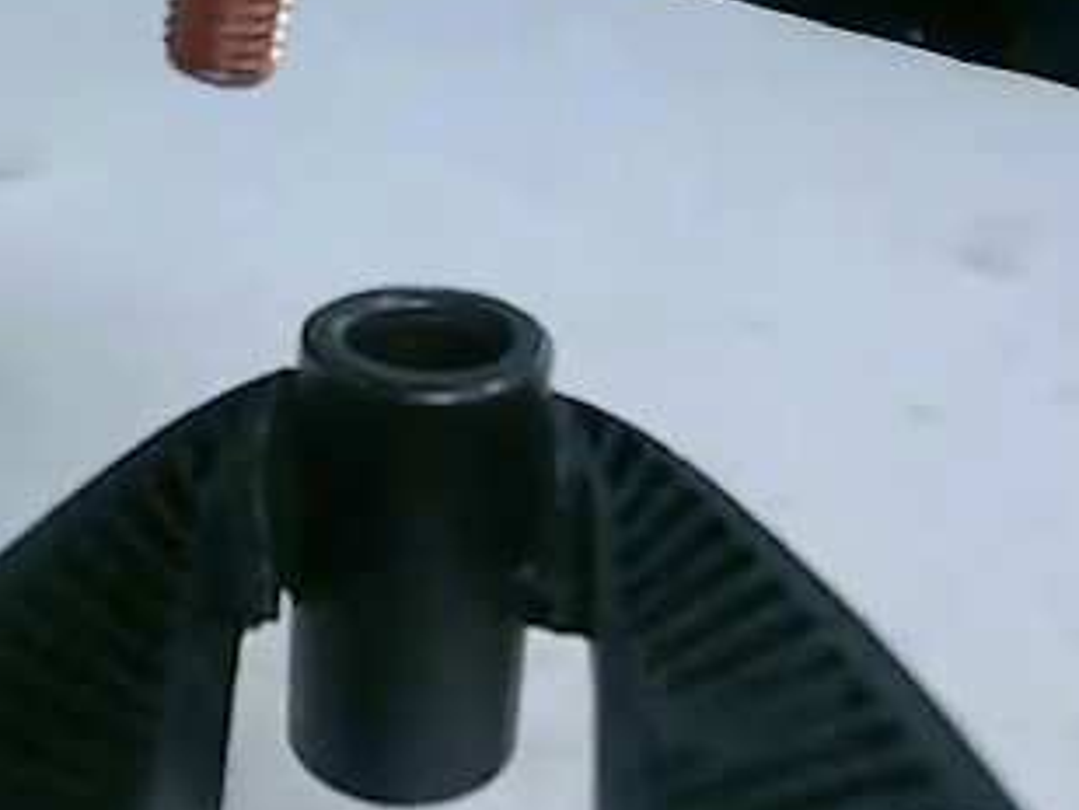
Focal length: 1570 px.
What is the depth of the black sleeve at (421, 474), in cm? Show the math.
Physical size ≈ 4.2 cm
Opposite edges: (412, 805), (427, 288)
Size in the image = sqrt((427 - 412)^2 + (805 - 288)^2) = 517 px
Distance = focal length * physical size / size in the image = 1570 * 4.2 / 517 = 12.8 cm
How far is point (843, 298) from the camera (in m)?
0.366
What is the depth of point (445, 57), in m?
0.471
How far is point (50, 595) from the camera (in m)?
0.100
